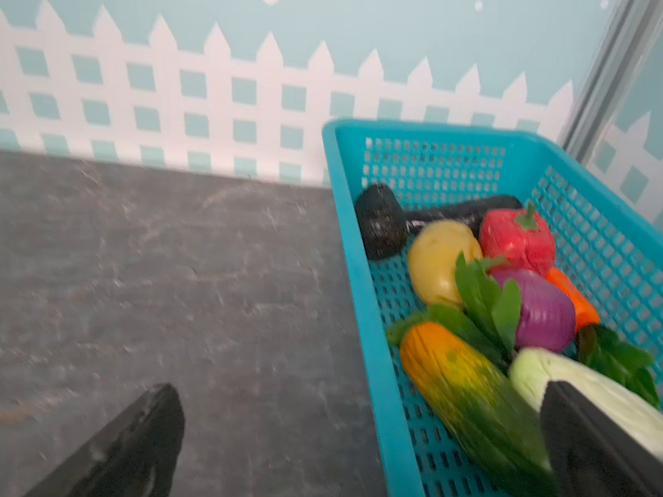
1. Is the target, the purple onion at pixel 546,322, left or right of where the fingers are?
right
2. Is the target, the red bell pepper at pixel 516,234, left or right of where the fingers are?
right
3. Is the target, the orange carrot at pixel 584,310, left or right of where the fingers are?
right
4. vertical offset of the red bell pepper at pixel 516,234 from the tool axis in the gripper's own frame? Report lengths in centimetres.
9.8 centimetres down
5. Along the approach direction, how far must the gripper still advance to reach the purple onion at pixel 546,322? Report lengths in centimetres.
about 14.9 centimetres
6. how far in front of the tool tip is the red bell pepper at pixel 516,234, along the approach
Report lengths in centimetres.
about 22.6 centimetres
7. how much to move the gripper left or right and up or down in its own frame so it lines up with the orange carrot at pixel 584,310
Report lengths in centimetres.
19.2 centimetres right, 14.1 centimetres down
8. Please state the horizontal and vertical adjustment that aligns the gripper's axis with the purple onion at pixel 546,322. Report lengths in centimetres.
14.1 centimetres right, 12.1 centimetres down
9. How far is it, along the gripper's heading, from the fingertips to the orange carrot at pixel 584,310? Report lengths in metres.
about 0.182 metres
